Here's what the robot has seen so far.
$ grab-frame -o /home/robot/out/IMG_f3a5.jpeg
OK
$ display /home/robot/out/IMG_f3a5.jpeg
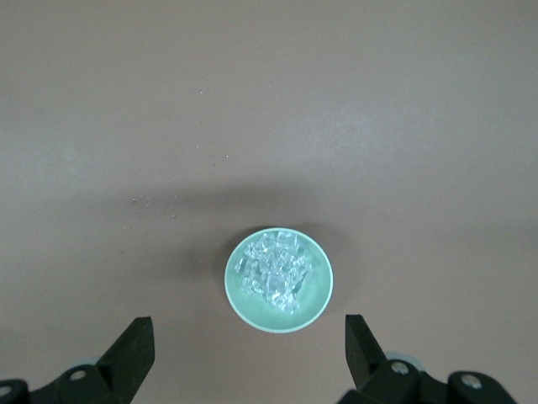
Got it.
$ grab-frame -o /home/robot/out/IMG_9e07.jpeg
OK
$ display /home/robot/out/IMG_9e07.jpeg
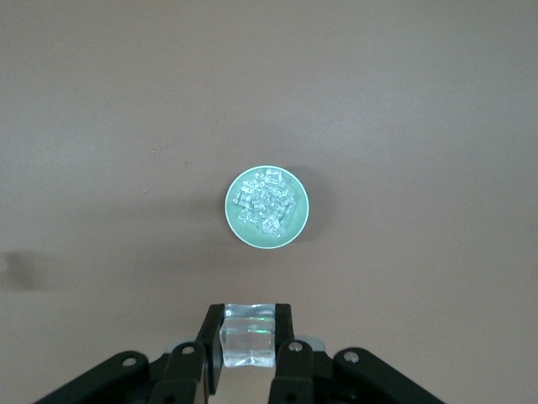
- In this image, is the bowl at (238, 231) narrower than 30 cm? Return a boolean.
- True
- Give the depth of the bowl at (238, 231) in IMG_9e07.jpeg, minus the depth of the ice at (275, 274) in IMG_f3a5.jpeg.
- 10.8 cm.
